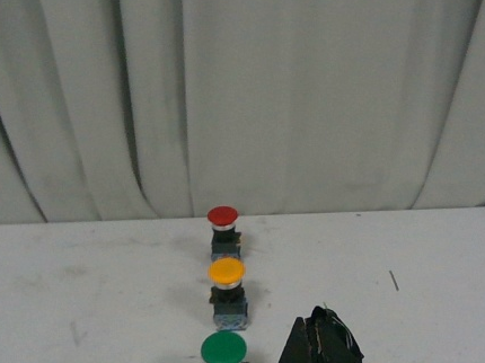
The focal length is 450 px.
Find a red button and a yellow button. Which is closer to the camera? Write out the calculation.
Red button: pixel (221, 217), depth ≈ 54.8 cm
Yellow button: pixel (228, 269), depth ≈ 45.4 cm
Comparison: 45.4 < 54.8
Closer to the camera: yellow button
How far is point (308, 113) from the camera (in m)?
0.571
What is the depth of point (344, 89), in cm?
55.3
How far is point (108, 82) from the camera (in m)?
0.532
